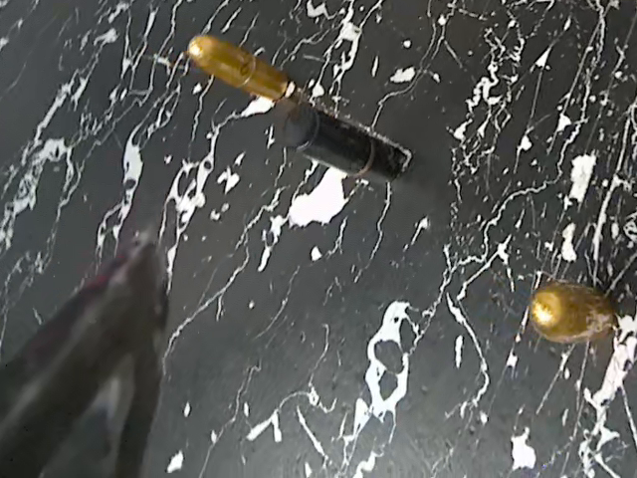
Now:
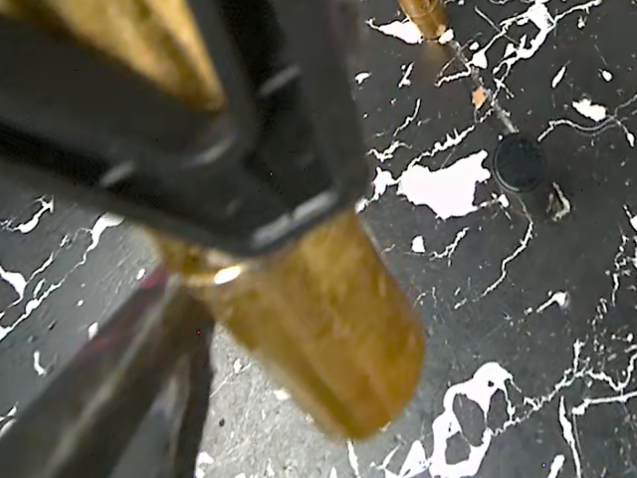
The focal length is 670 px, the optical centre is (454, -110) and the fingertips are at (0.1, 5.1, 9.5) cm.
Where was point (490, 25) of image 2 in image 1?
[317, 61]
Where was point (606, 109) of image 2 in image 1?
[414, 67]
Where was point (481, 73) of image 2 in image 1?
[321, 99]
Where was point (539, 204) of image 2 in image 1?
[385, 165]
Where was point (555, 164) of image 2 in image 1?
[391, 130]
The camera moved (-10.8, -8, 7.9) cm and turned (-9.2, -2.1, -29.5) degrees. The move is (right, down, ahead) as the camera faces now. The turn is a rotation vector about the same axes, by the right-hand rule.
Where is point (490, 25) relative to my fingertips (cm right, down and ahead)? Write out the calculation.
In image 1: (317, 61)
Lens distortion: small
Corrected for the turn = (317, 61) rotated by (9.2, 2.1, 29.5) degrees = (306, -127)
Parallax in x = 306 - 490 = -184 px
Pixels from centre = 306 - 454 = -148 px
Depth = (focal length · move right - pixels from centre · move ahead) / parallax = (670 · (-10.8) - (-148) · 7.9) / (-184) = (-7236 - (-1169.2)) / (-184) = -6066.8 / (-184) = 33.0 cm
Right of the camera ≈ 1.8 cm
Down from the camera ≈ 6.2 cm
Offset = (right, down, depth) - fingertips = (1.8, 6.2, 33.0) - (0.1, 5.1, 9.5) = (1.7, 1.1, 23.5) cm
Between the fingers? no
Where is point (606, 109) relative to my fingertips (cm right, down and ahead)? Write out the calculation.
In image 1: (414, 67)
Lens distortion: small
Corrected for the turn = (414, 67) rotated by (9.2, 2.1, 29.5) degrees = (385, -75)
Parallax in x = 385 - 606 = -221 px
Pixels from centre = 385 - 454 = -69 px
Depth = (focal length · move right - pixels from centre · move ahead) / parallax = (670 · (-10.8) - (-69) · 7.9) / (-221) = (-7236 - (-545.1)) / (-221) = -6690.9 / (-221) = 30.3 cm
Right of the camera ≈ 6.9 cm
Down from the camera ≈ 9.2 cm
Offset = (right, down, depth) - fingertips = (6.9, 9.2, 30.3) - (0.1, 5.1, 9.5) = (6.8, 4.1, 20.8) cm
Between the fingers? no
